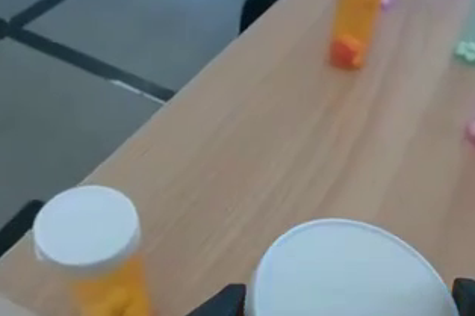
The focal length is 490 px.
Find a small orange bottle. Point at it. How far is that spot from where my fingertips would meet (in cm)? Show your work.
Where the fingertips would meet: at (347, 306), depth ≈ 11.0 cm
Small orange bottle: at (345, 49), depth ≈ 28.4 cm
Forward = object depth − fingertip depth = 28.4 − 11.0 = 17.4 cm
Right of the fingertips ≈ 1.5 cm
Down from the fingertips ≈ -11.9 cm
Total distance = √(forward² + right² + down²) = √(17.4² + 1.5² + (-11.9)²) = 21.1 cm
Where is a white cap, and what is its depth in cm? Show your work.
Location: (86, 223)
Opposite edges: (34, 229), (139, 229)
Size in the image = 139 − 34 = 105 px
True size ≈ 2.7 cm
Depth = focal length × true size / size in the image = 490 × 2.7 / 105 = 12.6 cm
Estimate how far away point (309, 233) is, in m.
0.10
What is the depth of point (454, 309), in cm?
10.0
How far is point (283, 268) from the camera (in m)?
0.10
